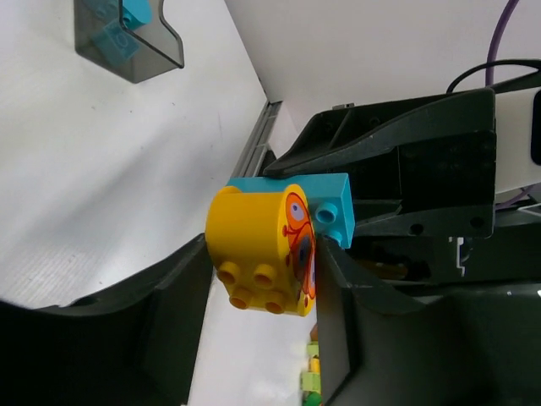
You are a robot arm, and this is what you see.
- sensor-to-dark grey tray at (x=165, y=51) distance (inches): 13.3
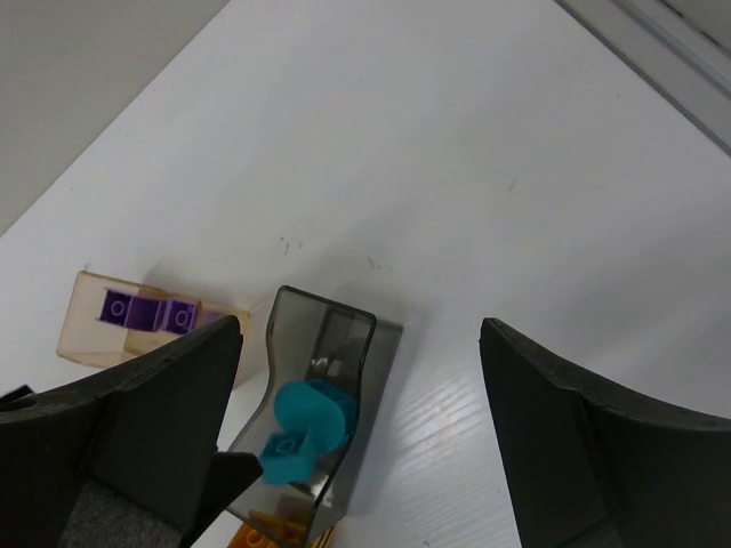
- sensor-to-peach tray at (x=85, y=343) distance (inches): 16.6
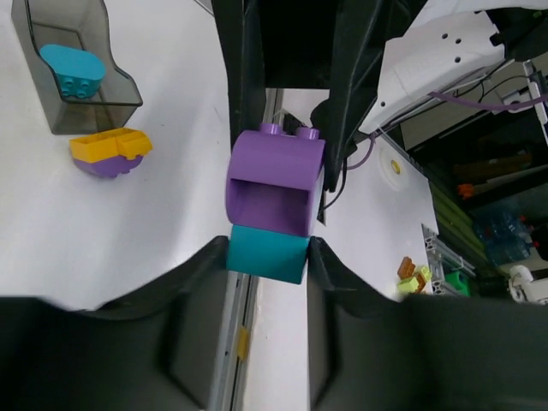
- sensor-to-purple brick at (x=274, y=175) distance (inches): 4.7
